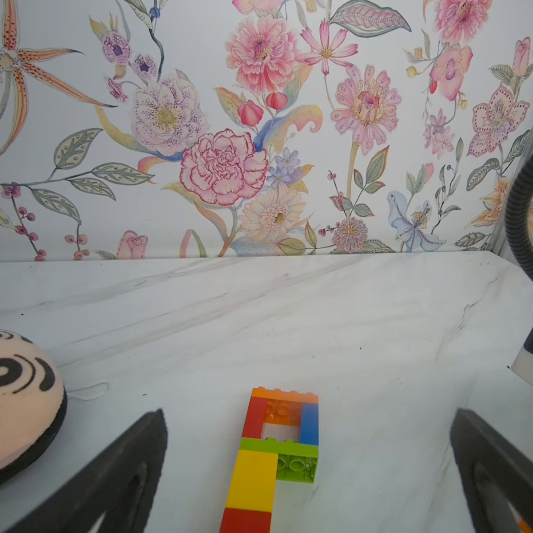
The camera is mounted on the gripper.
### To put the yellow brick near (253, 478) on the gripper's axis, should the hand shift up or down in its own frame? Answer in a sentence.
In the tool frame, pointing straight at the yellow brick near (253, 478) requires the gripper to move down.

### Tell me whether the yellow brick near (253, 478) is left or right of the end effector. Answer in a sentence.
To center on the yellow brick near (253, 478), the arm must translate left.

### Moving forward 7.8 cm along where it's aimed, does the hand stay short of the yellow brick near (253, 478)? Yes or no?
no

